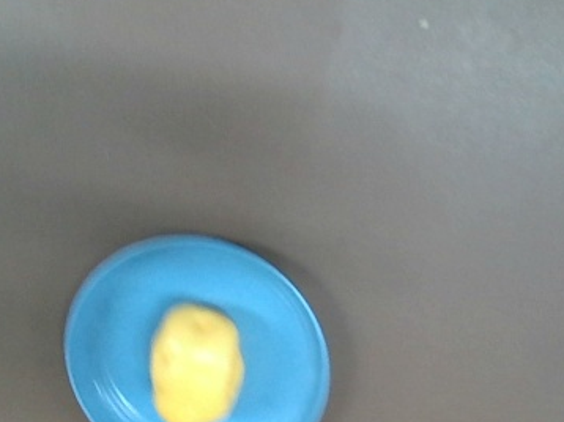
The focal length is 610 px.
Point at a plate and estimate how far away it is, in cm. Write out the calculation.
Position in the image: (155, 274)
Edge pixels: (66, 359), (328, 359)
Apparent span = 328 - 66 = 262 px
Physical span ≈ 20.0 cm
Depth = focal length × physical span / apparent span = 610 × 20.0 / 262 = 46.6 cm
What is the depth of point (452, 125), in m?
0.408
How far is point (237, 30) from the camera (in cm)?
40.4
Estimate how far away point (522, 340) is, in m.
0.450
